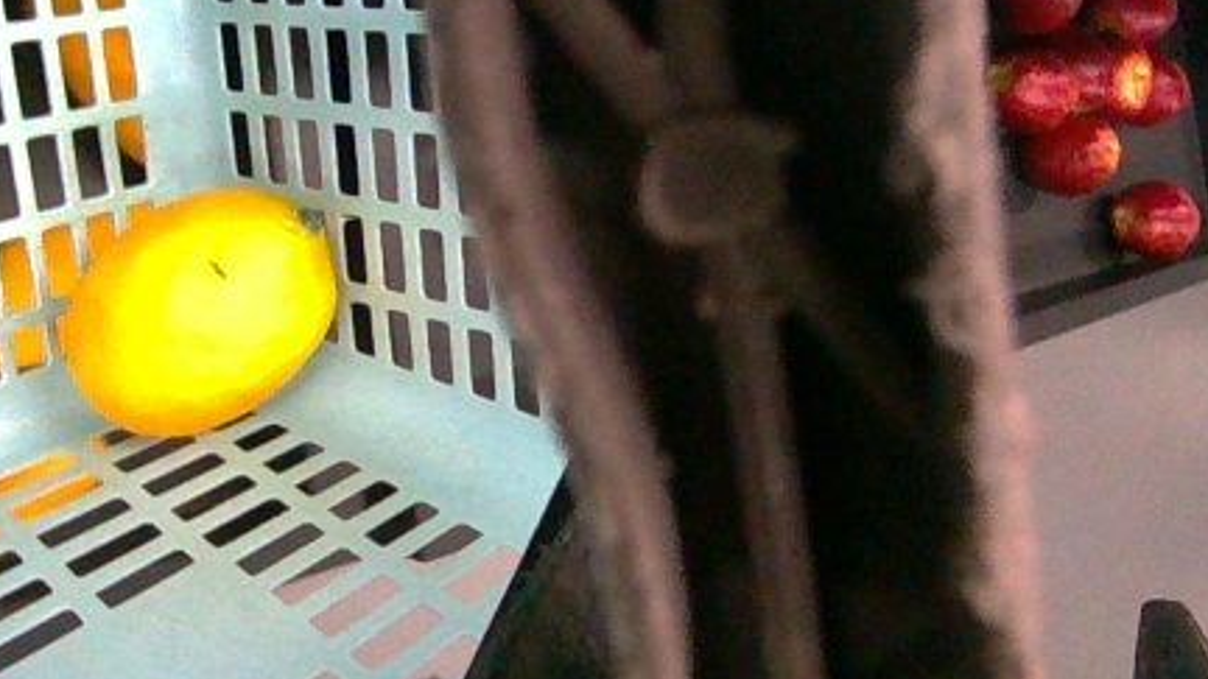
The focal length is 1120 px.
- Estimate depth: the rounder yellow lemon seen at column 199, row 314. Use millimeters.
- 301 mm
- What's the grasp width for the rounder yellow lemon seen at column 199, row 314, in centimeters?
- 7.7 cm
